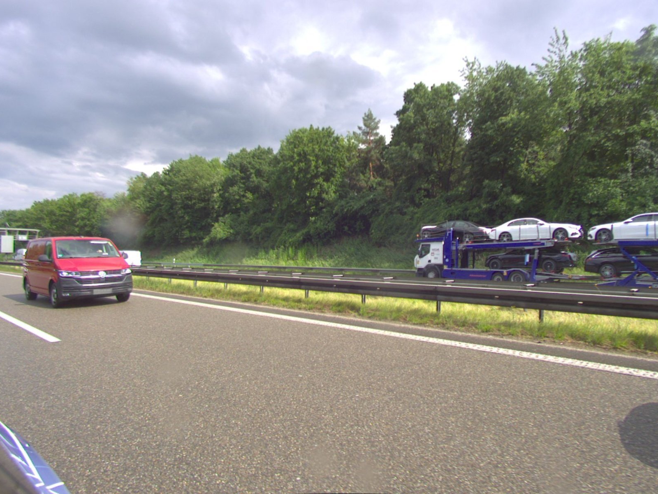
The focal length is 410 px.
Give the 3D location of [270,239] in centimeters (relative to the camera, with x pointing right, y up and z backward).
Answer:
(-771, 92, -5471)

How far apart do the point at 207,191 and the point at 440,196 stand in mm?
40091

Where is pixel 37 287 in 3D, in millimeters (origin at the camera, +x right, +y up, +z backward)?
(-8577, -1173, -12485)

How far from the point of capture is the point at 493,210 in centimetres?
3627

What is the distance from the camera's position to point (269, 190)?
66.8 metres

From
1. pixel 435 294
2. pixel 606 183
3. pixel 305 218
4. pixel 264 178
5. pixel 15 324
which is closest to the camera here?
pixel 435 294

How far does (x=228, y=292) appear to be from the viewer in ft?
41.5

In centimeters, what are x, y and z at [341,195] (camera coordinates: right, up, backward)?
(154, 604, -4942)

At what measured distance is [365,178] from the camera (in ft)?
183

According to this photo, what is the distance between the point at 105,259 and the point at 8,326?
5.23 metres

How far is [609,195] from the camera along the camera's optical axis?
28.5 metres

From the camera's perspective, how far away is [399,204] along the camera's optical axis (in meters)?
44.3

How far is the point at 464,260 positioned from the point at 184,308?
61.8 feet

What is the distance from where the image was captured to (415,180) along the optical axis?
146 feet

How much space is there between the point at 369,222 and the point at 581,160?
24.8m

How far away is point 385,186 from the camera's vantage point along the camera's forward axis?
179 ft

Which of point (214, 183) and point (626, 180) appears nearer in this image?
point (626, 180)

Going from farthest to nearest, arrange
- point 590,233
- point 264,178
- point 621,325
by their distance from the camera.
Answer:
point 264,178
point 590,233
point 621,325

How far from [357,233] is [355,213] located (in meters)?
3.77

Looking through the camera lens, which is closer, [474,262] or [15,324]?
[15,324]

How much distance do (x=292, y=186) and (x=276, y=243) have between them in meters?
8.34

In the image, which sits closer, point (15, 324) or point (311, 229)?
point (15, 324)

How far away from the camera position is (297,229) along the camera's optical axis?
5342 cm
